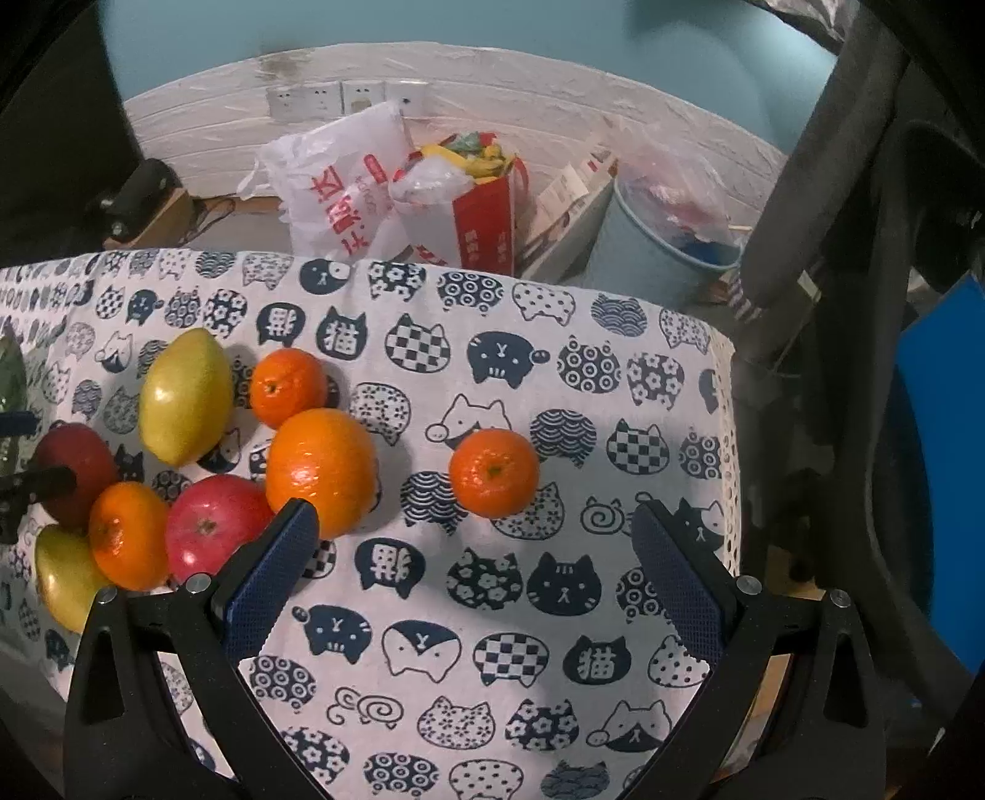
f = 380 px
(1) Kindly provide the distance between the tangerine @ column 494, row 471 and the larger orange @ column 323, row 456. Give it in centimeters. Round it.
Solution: About 8 cm apart.
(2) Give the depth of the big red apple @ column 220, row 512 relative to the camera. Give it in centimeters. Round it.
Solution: 14 cm, roughly.
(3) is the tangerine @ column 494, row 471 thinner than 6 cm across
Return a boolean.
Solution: True
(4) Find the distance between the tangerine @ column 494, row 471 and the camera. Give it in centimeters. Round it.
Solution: It's 18 cm away.
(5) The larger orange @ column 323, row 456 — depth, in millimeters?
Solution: Roughly 156 mm.
